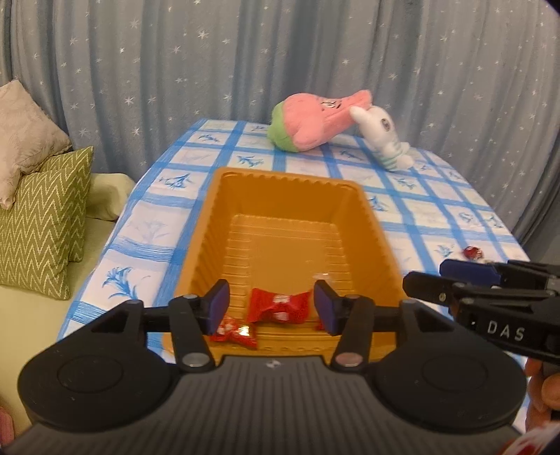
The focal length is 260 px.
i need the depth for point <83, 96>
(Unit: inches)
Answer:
Roughly 27.3in
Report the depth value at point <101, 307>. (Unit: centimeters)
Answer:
Roughly 23.5cm
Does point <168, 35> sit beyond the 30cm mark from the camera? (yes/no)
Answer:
Yes
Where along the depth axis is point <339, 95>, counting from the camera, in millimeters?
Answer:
Roughly 682mm
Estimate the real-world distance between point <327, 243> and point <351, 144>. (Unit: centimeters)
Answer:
Roughly 43.1cm
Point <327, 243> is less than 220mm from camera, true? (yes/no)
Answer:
No
